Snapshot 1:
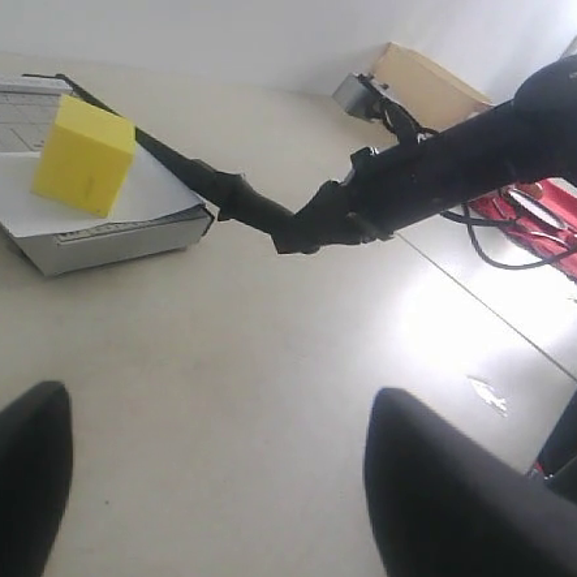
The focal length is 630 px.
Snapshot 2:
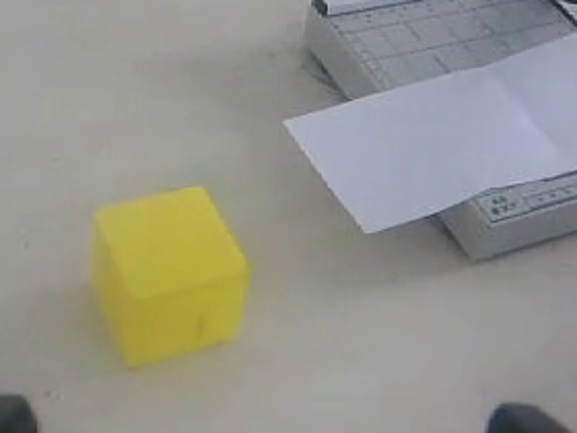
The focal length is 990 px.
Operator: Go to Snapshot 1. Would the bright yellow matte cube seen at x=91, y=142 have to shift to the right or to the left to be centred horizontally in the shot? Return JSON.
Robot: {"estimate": "right"}
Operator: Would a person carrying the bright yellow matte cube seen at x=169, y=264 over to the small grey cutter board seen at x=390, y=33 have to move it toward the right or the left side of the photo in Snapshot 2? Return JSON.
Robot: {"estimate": "right"}
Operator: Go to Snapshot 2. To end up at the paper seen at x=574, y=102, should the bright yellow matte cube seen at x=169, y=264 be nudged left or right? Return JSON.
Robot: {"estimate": "right"}
